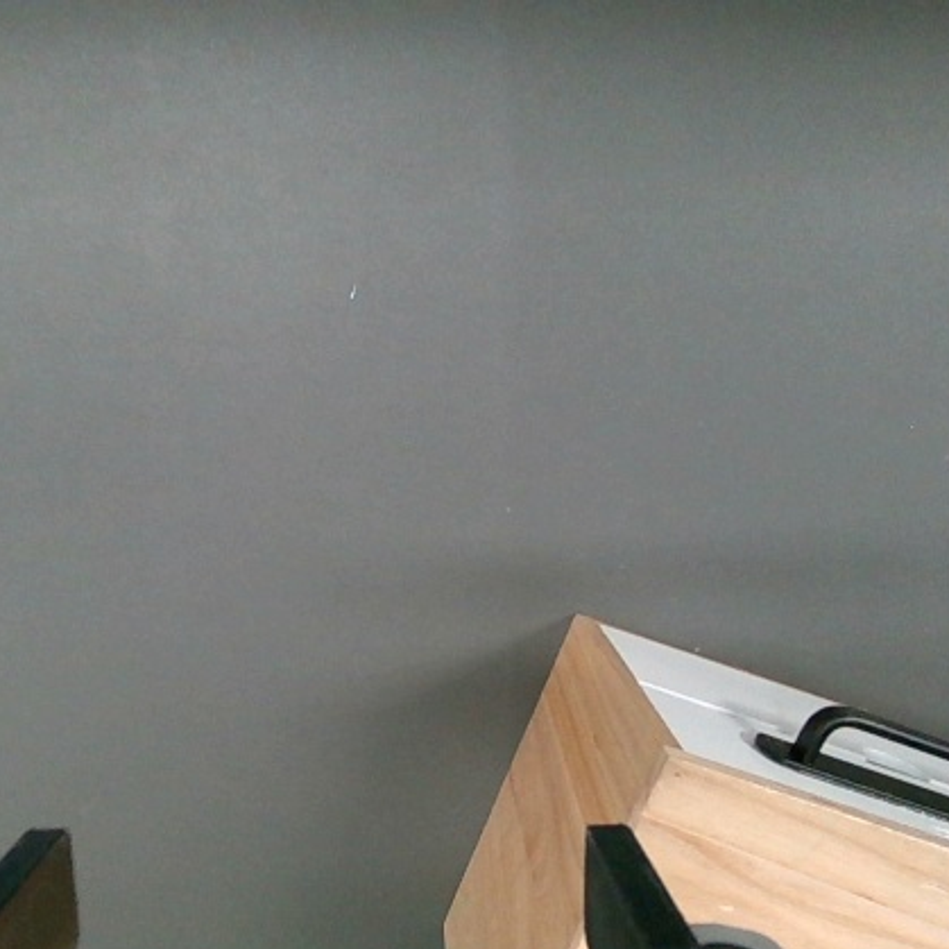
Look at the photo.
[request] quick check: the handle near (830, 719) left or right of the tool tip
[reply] right
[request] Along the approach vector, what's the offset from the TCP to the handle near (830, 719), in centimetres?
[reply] 27.4cm
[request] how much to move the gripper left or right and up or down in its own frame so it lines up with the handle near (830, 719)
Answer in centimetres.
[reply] 23.3cm right; 4.6cm down
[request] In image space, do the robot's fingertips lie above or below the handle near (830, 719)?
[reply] below
